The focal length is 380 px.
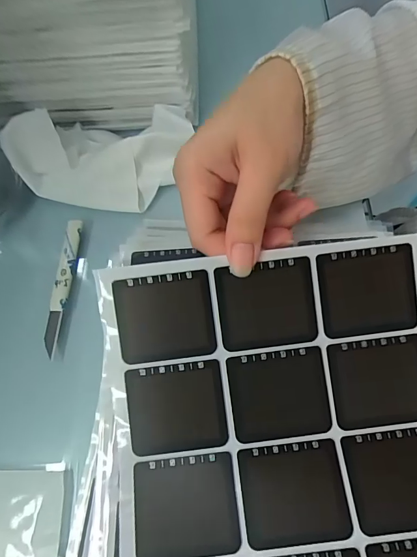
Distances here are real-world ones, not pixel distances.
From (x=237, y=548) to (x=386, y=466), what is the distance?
0.09 m

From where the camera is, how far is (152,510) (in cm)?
20.3

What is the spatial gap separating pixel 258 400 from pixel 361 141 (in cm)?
18.0

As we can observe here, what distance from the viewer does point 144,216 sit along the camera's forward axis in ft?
0.99

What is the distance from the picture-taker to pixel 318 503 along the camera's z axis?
0.20 meters

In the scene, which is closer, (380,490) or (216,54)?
(380,490)

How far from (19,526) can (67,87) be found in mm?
310

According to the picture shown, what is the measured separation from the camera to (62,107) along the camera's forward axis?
0.33 m

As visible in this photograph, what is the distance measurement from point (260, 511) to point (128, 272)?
0.498 ft

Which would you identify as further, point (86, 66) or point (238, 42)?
point (238, 42)

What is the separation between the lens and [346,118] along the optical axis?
0.793ft

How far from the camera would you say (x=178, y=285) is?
8.72 inches

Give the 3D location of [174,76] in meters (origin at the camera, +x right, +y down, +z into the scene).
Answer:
(-0.026, -0.155, 0.305)

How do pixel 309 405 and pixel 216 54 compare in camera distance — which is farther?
pixel 216 54

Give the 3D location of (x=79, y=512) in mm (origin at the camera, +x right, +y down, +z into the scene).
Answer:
(-74, 134, 213)

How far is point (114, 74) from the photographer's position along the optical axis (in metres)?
0.30

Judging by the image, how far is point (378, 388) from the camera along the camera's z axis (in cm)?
21.4

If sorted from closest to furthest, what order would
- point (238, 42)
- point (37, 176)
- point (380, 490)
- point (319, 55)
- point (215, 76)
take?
point (380, 490) < point (319, 55) < point (37, 176) < point (238, 42) < point (215, 76)

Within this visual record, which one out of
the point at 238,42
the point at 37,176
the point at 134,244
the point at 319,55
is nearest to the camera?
the point at 319,55

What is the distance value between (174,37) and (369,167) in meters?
0.17

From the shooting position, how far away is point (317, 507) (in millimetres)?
198

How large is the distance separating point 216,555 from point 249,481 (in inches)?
1.54

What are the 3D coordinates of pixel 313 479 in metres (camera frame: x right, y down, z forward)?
(0.058, 0.111, 0.203)
